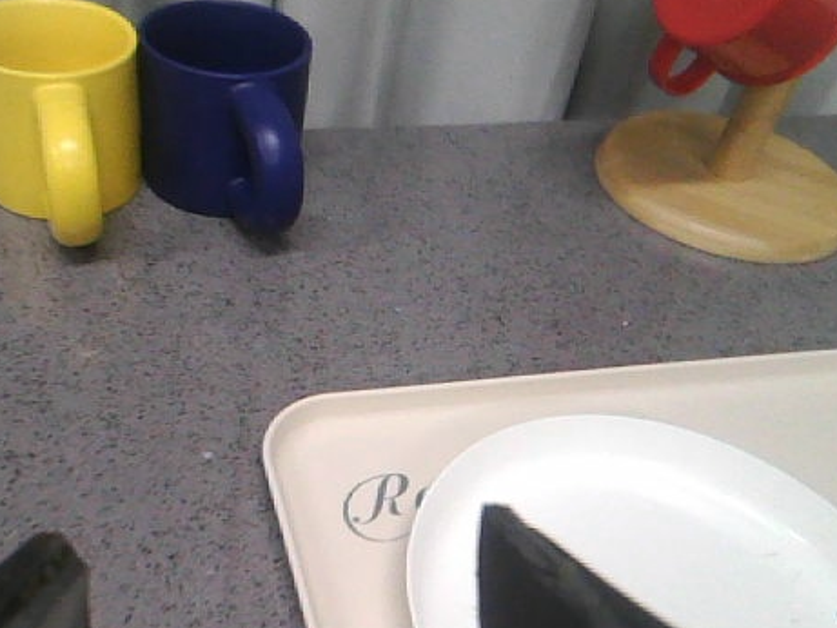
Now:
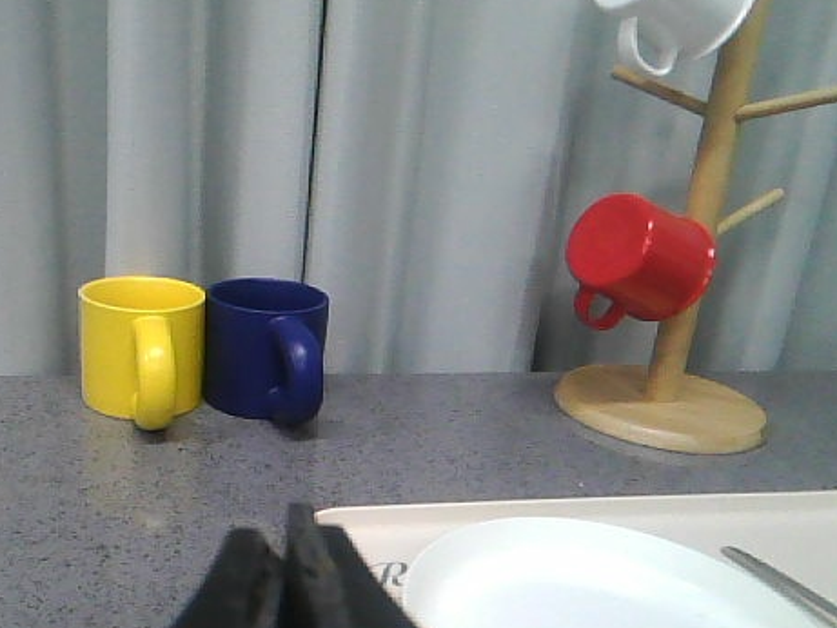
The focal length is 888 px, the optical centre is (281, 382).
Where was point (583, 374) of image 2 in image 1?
[634, 133]
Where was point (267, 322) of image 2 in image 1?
[226, 90]
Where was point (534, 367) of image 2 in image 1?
[569, 111]
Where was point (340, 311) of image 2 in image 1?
[325, 47]
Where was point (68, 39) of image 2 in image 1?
out of view
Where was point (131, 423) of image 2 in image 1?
[46, 231]
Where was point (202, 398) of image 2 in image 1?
[142, 181]
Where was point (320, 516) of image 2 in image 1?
[297, 400]
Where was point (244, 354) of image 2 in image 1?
[194, 133]
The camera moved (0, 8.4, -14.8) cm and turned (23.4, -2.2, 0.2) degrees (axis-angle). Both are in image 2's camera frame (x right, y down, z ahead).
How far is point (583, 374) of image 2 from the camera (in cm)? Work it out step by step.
Same point in image 1: (634, 133)
Lens distortion: small
Without the rotation = (634, 133) rotated by (-23.4, 2.2, -0.2) degrees = (663, 500)
Parallax in y = 500 − 374 = 126 px
Pixels from centre = 500 − 382 = 118 px
Depth = (focal length × move down − pixels from centre × move ahead) ÷ parallax = (888 × 8.4 − 118 × (-14.8)) ÷ 126 = (7459.2 − (-1746.4)) ÷ 126 = 9205.6 ÷ 126 = 73.1 cm
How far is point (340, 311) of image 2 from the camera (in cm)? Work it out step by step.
Same point in image 1: (325, 47)
Lens distortion: small
Without the rotation = (325, 47) rotated by (-23.4, 2.2, -0.2) degrees = (355, 424)
Parallax in y = 424 − 311 = 113 px
Pixels from centre = 424 − 382 = 42 px
Depth = (focal length × move down − pixels from centre × move ahead) ÷ parallax = (888 × 8.4 − 42 × (-14.8)) ÷ 113 = (7459.2 − (-621.6)) ÷ 113 = 8080.8 ÷ 113 = 71.5 cm
